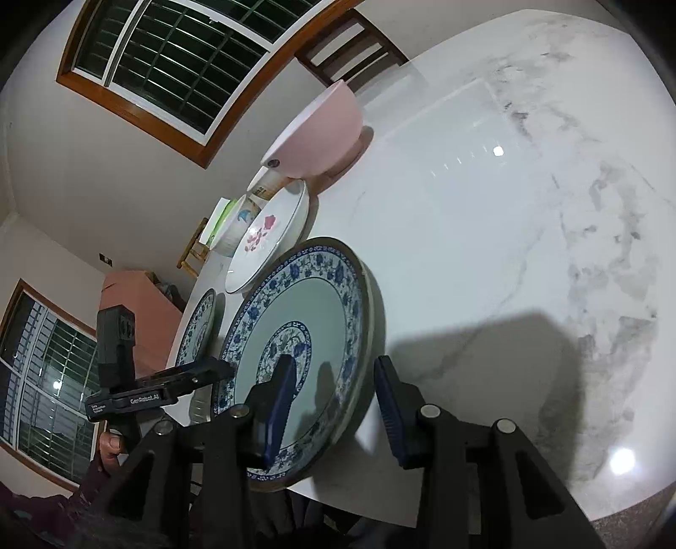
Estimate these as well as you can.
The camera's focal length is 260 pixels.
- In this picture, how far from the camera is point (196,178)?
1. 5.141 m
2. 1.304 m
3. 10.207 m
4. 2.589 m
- 2. 1.304 m
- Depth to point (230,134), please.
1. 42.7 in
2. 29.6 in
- 1. 42.7 in
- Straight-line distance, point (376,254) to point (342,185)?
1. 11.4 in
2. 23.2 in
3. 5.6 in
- 3. 5.6 in
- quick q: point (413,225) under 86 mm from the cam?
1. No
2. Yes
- 1. No
